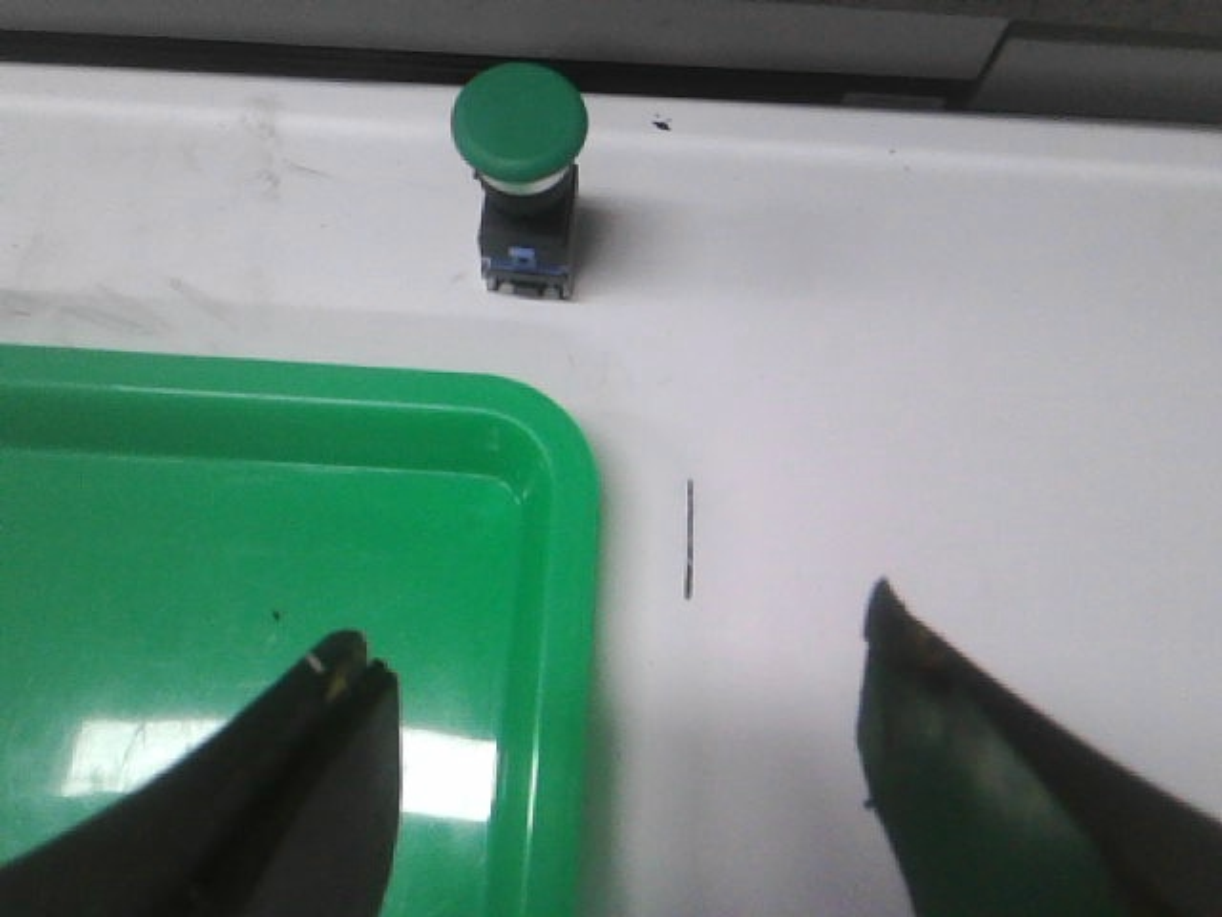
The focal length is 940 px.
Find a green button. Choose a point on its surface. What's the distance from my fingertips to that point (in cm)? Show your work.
Where the fingertips would meet: at (629, 694), depth ≈ 11.7 cm
Green button: at (520, 123), depth ≈ 26.4 cm
Forward = object depth - fingertip depth = 26.4 - 11.7 = 14.7 cm
Right of the fingertips ≈ -2.7 cm
Down from the fingertips ≈ -12.0 cm
Distance = sqrt(forward^2 + right^2 + down^2) = sqrt(14.7^2 + (-2.7)^2 + (-12.0)^2) = 19.2 cm
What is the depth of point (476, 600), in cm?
29.0
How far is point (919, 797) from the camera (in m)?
0.097
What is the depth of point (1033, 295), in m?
0.338
